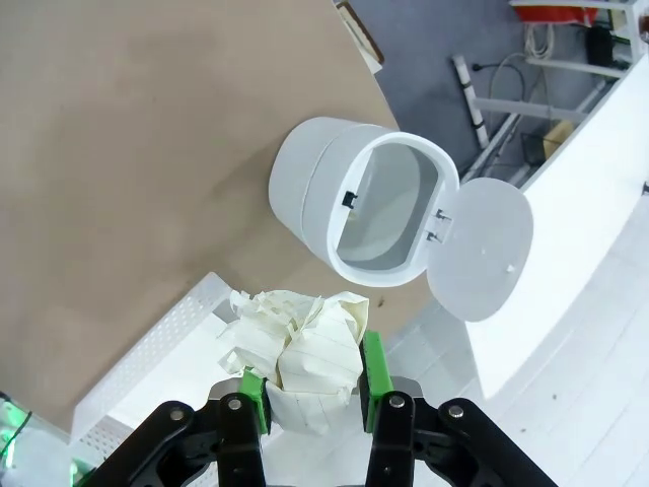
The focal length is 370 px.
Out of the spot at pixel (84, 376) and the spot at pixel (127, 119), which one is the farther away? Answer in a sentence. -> Between the spot at pixel (84, 376) and the spot at pixel (127, 119), the greater distance from the camera belongs to the spot at pixel (84, 376).
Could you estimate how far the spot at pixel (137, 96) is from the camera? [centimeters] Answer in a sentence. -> The image puts the spot at pixel (137, 96) at a depth of 28.2 cm.
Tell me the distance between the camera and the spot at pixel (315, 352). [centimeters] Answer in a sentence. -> Seen from the camera, the spot at pixel (315, 352) lies at a depth of 11.4 cm.
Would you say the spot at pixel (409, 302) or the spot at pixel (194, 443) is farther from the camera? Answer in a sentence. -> Of the spot at pixel (409, 302) and the spot at pixel (194, 443), the one sitting further away is the spot at pixel (409, 302).
